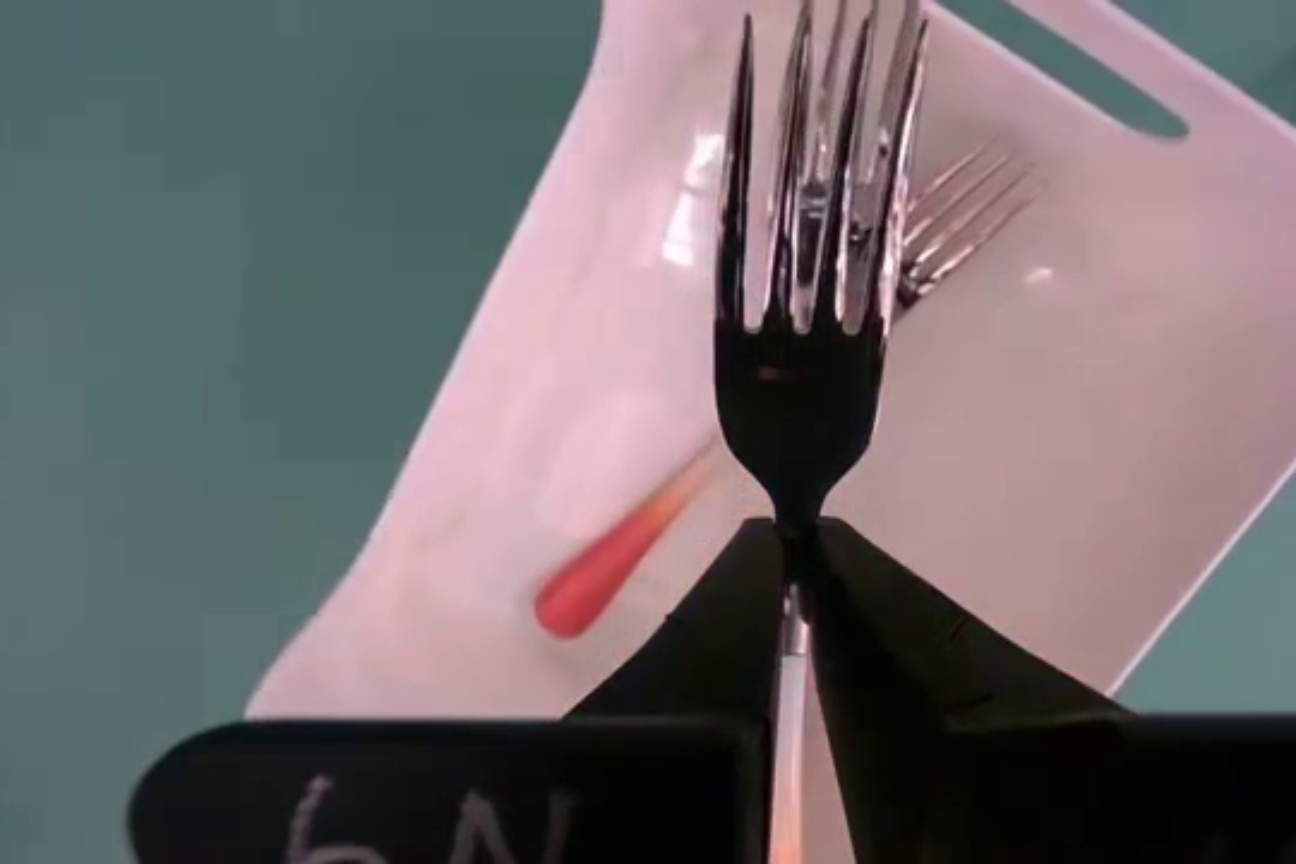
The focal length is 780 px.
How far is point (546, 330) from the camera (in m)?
0.20
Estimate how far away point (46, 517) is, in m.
0.22
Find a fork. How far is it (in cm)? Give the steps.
Location: (795, 368)
Opposite edges: (721, 424), (869, 441)
Size in the image = sqrt((869 - 721)**2 + (441 - 424)**2) = 149 px
Actual size ~ 2.0 cm
Depth = focal length * actual size / size in the image = 780 * 2.0 / 149 = 10.5 cm
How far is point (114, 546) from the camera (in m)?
0.23
